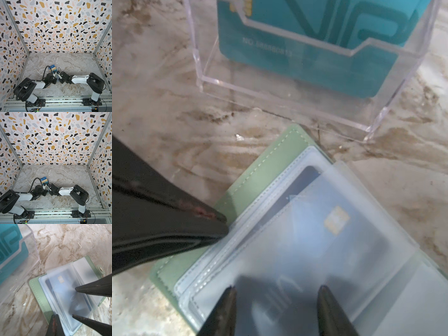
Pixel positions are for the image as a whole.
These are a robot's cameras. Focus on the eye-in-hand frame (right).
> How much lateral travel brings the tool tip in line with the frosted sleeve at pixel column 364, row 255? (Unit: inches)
1.6 inches right, roughly.
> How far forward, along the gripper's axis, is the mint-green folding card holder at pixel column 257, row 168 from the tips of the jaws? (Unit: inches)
The mint-green folding card holder at pixel column 257, row 168: 1.6 inches.
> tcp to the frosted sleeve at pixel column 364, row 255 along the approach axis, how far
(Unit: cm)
Estimated 1.1 centimetres.
